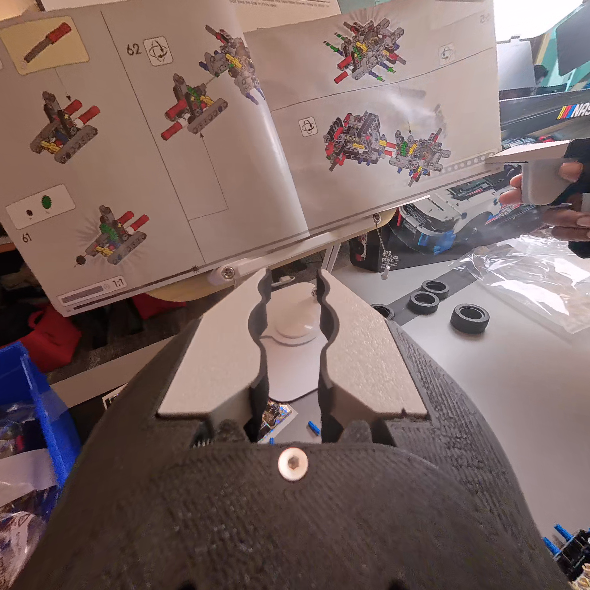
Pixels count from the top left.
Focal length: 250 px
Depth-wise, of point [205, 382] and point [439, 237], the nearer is point [205, 382].
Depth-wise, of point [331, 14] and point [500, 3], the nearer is point [331, 14].
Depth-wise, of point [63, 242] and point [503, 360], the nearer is point [63, 242].
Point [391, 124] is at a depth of 27.9 cm.
